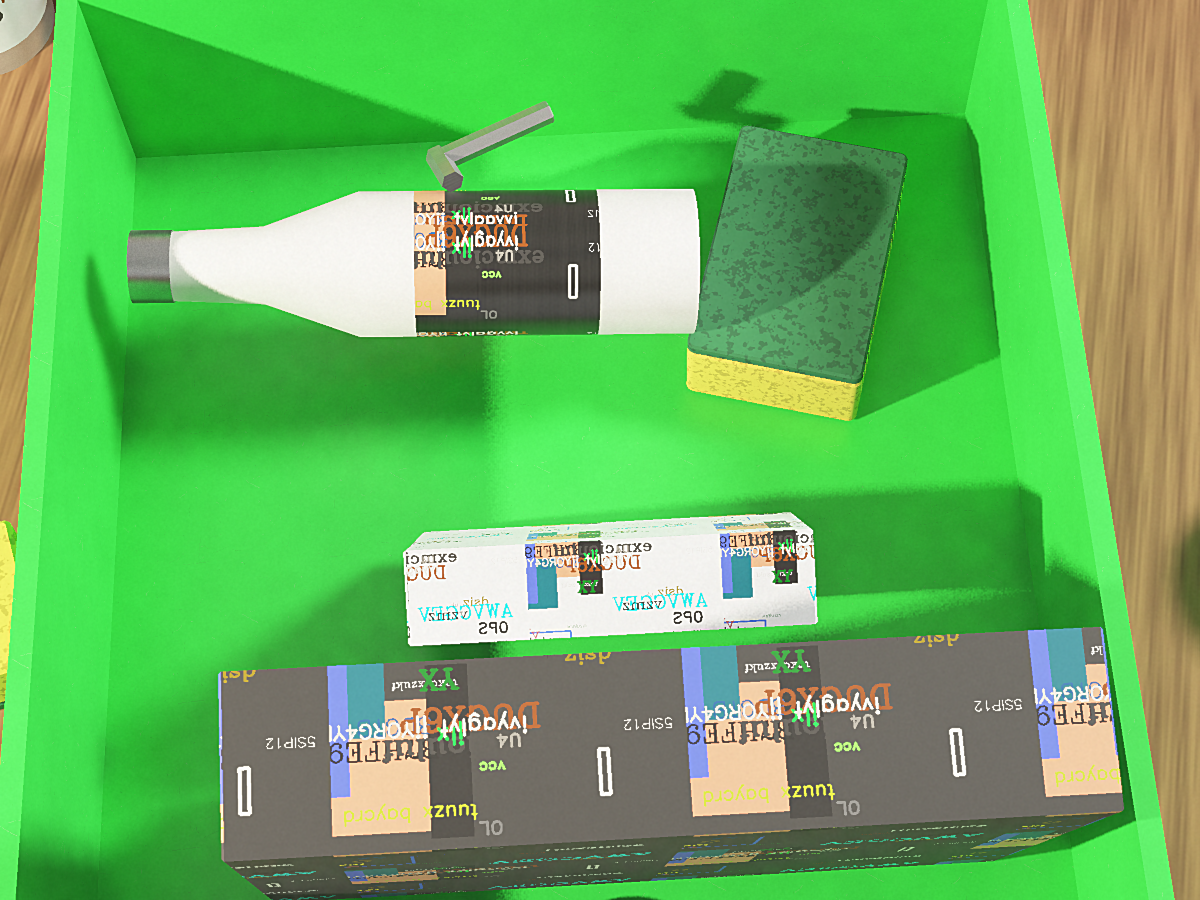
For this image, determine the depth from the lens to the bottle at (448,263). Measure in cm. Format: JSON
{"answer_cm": 91.0}
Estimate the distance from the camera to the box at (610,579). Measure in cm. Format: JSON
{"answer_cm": 85.0}
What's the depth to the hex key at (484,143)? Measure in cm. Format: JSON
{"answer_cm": 93.9}
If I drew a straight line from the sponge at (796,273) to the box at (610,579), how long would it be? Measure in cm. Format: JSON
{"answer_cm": 18.6}
